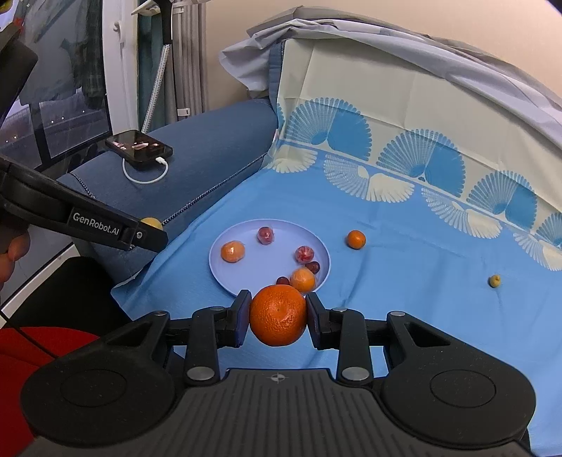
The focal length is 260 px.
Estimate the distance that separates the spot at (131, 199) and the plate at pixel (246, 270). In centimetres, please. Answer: 22.5cm
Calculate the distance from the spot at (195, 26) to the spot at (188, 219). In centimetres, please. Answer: 94.0cm
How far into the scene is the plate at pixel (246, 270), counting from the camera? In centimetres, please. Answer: 43.2cm
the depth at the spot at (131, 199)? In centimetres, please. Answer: 37.3cm
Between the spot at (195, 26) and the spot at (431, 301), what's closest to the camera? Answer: The spot at (431, 301)
